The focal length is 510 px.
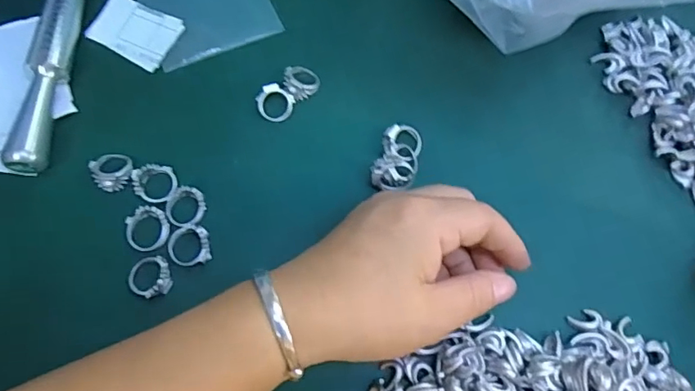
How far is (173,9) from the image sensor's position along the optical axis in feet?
1.051

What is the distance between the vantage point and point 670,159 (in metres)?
0.310

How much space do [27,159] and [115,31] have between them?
0.100 meters

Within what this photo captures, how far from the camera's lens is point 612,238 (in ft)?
1.007

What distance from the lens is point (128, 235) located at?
0.891 feet

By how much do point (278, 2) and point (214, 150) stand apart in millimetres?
111

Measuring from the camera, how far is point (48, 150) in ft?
0.907

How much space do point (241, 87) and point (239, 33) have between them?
3.8 cm

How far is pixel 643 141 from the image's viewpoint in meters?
0.315

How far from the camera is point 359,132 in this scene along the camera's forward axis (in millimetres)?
318

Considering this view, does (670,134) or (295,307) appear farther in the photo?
(670,134)

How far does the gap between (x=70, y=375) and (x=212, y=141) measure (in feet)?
0.467

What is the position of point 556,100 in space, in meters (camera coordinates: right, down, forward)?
(0.135, -0.062, 0.329)

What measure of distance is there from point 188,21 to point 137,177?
10.9 cm

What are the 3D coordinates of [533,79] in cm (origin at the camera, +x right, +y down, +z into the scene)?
(12.3, -7.7, 33.4)

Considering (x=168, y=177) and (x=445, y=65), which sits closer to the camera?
(x=168, y=177)

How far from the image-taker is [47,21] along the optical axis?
0.945 feet

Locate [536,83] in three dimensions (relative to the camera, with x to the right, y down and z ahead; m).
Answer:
(0.125, -0.075, 0.333)

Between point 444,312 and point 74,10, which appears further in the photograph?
point 74,10

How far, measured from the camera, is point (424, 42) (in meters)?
0.330

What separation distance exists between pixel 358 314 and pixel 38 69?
0.227 m

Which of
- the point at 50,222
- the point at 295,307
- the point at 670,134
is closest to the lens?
the point at 295,307

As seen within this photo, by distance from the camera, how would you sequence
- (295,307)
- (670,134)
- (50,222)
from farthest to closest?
(670,134)
(50,222)
(295,307)
